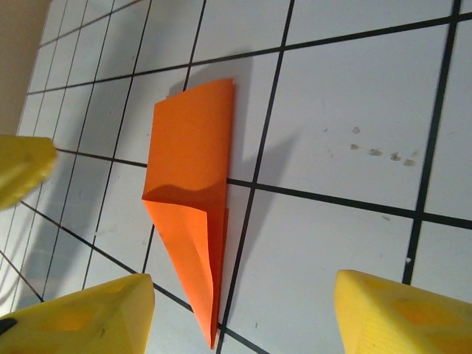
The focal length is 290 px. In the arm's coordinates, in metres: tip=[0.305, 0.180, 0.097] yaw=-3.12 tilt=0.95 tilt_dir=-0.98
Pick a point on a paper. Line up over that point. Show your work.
Paper: at (189, 162)
Where the gripper would land: (336, 277)
Gap right in the picture ~ -0.110 m
Gap up in the picture ~ 0.091 m
Picture right, in the arm's axes = (cos(yaw), sin(yaw)) = (cos(-3.12), sin(-3.12)) = (-1.000, -0.022)
Picture up, in the arm's axes = (-sin(yaw), cos(yaw)) = (0.022, -1.000)
Move = gap right * picture right + gap up * picture up = -0.110 * (-1.000, -0.022) + 0.091 * (0.022, -1.000) = (0.112, -0.089) m
Goal = tip + move = (0.305, 0.180) + (0.112, -0.089) = (0.417, 0.091) m
Distance to move = sqrt(0.112**2 + (-0.089)**2) = 0.143 m
Lined up before moving (within 0.02 m)? 0.143 >= 0.02, so no
